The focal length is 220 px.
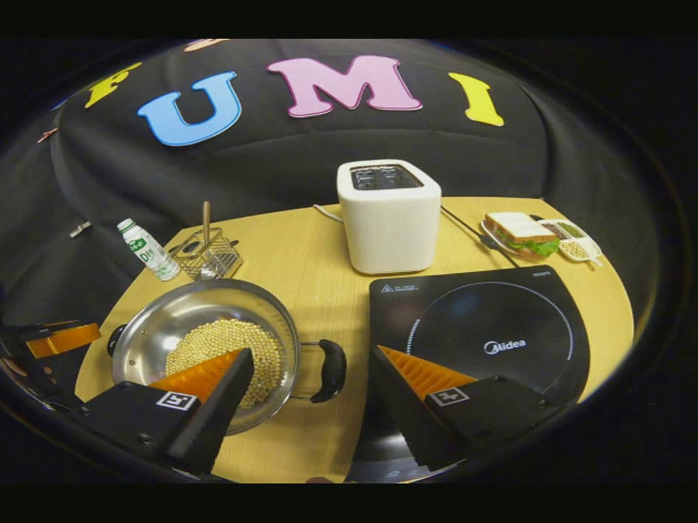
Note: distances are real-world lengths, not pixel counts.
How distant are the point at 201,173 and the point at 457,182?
845 millimetres

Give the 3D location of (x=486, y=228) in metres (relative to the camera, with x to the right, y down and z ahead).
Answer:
(0.289, -0.083, 0.371)

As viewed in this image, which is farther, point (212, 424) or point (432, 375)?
point (432, 375)

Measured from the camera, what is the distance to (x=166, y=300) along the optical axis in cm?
23.7

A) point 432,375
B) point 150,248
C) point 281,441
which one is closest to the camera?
point 432,375

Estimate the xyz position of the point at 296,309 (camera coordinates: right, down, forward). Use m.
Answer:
(-0.074, 0.078, 0.302)

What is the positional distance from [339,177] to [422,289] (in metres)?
0.204

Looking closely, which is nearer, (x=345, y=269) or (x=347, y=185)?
(x=347, y=185)

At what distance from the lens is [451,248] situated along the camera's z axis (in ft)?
1.170

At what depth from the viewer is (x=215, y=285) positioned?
0.869 feet

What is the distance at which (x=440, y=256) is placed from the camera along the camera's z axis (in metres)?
0.344

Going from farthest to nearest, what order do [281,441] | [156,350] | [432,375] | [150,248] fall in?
1. [150,248]
2. [156,350]
3. [281,441]
4. [432,375]

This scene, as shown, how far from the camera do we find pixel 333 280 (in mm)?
343

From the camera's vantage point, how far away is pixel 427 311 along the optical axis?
0.221 meters

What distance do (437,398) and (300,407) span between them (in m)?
0.181

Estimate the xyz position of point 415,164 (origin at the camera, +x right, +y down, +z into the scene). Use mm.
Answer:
(218, -336, 581)

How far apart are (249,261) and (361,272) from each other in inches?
9.26

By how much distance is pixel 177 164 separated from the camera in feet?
1.587

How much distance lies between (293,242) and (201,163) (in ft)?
1.537

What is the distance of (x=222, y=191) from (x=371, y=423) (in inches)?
30.18

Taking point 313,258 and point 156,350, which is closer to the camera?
point 156,350

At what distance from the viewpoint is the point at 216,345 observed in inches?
8.89

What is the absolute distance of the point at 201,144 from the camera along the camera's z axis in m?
0.456
